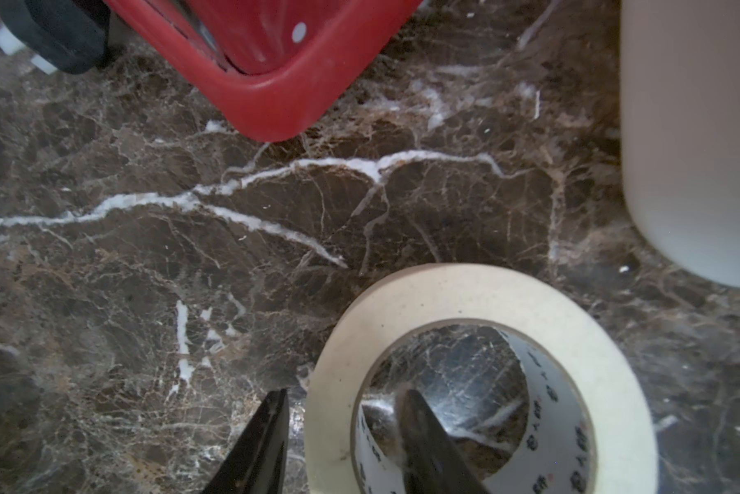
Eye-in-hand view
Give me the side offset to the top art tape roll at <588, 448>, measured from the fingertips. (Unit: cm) I'd say 8.0 cm right.
